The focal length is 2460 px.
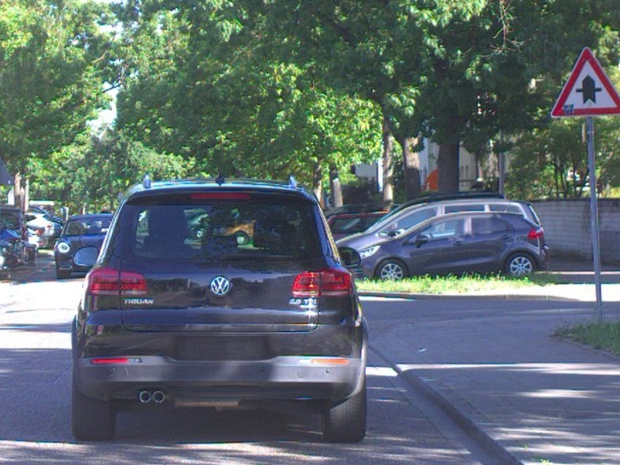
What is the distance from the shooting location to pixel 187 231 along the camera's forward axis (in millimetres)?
14371

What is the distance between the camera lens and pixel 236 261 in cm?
1430

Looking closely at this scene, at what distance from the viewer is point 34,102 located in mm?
66099

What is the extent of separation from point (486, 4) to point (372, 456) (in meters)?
35.8

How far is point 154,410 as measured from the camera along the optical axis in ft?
48.8

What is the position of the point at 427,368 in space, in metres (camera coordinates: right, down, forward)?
(1.06, 1.22, 22.35)

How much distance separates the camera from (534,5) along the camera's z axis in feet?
175

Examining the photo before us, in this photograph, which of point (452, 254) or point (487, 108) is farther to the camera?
point (487, 108)

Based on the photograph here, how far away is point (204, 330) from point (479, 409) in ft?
11.3

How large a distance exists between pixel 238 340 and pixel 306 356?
16.0 inches

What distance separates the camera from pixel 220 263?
47.0 ft

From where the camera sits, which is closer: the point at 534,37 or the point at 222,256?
the point at 222,256

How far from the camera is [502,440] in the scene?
15369 millimetres

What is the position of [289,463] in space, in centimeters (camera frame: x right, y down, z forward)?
(-12, 131, 1401)

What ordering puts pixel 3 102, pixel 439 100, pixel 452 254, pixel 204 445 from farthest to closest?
pixel 3 102, pixel 439 100, pixel 452 254, pixel 204 445

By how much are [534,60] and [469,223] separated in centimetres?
857

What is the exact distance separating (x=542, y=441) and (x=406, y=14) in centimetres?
4248

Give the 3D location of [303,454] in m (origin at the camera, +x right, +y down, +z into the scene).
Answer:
(-0.04, 1.32, 14.74)

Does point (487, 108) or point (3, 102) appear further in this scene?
point (3, 102)

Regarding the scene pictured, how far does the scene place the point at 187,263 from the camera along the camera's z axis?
47.0ft

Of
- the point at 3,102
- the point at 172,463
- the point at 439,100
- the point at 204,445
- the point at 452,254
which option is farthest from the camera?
the point at 3,102

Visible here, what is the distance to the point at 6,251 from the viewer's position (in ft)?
200

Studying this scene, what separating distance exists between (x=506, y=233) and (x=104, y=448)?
34.8 meters
